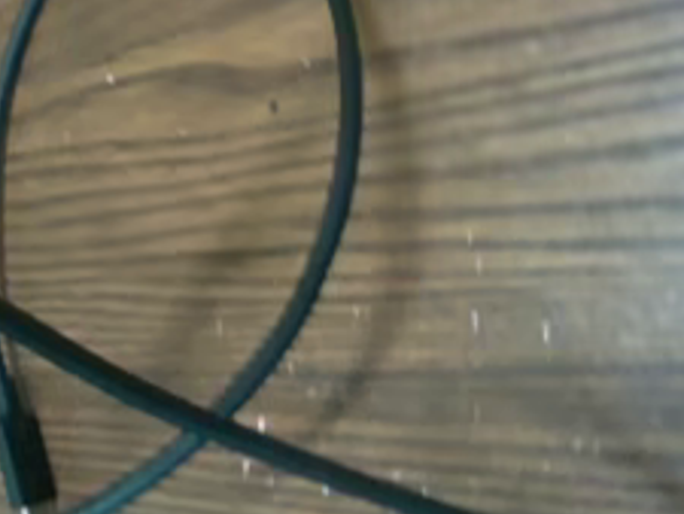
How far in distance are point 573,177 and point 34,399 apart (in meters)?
0.148

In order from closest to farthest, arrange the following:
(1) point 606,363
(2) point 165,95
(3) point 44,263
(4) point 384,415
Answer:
(1) point 606,363 < (4) point 384,415 < (2) point 165,95 < (3) point 44,263

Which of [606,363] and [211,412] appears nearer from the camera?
[606,363]

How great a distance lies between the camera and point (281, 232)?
20.5 cm

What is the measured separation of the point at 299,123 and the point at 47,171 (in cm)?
7.7

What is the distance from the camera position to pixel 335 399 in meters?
0.199

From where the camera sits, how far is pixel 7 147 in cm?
25.1

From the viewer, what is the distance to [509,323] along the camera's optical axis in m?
0.180

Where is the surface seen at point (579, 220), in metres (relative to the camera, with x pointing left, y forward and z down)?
(-0.038, 0.173, -0.006)

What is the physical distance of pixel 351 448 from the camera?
19.7 centimetres

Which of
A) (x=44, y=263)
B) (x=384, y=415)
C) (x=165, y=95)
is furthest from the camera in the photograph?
(x=44, y=263)

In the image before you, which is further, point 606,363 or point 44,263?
point 44,263

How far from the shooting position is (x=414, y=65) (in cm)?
18.8

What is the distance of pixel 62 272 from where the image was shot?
24.0 centimetres

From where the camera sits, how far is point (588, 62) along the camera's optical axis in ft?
0.564

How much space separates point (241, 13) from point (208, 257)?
0.169 feet

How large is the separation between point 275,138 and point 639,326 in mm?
80

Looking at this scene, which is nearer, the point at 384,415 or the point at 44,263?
the point at 384,415

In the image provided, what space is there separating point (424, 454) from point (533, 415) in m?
0.023

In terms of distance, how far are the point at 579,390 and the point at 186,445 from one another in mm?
88

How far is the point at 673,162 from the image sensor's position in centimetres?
16.5

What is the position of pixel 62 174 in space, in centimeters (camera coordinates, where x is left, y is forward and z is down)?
(6.9, 23.9, -2.1)

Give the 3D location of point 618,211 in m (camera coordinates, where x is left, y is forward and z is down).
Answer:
(-0.043, 0.169, -0.007)
